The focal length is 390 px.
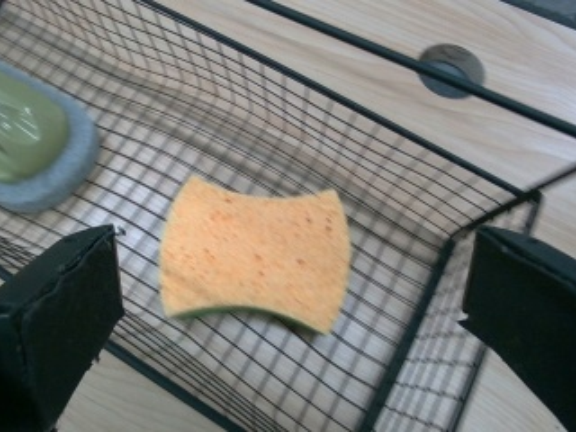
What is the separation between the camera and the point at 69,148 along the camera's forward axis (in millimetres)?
224

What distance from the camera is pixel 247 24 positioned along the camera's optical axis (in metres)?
0.30

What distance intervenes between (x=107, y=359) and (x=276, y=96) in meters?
0.19

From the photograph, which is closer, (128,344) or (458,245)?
(128,344)

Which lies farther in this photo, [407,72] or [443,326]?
[407,72]

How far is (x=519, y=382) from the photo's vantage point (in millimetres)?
221

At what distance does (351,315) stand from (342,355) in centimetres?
2.2

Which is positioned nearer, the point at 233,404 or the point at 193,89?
the point at 233,404

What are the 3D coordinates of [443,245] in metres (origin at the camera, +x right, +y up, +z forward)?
(0.094, -0.018, 0.245)

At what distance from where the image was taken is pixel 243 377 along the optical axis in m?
0.21

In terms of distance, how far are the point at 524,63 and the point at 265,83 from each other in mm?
192

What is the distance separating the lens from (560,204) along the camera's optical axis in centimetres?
26.2

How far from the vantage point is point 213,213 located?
226mm

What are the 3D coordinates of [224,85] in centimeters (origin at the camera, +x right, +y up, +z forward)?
(-4.6, 9.2, 27.4)

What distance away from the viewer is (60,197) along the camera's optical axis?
22.4 centimetres

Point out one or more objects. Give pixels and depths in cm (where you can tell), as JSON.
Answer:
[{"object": "orange sponge", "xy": [256, 252], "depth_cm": 22.0}, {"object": "round grey grommet", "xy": [450, 71]}]

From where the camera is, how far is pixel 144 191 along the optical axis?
242 mm

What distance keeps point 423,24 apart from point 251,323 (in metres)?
0.26
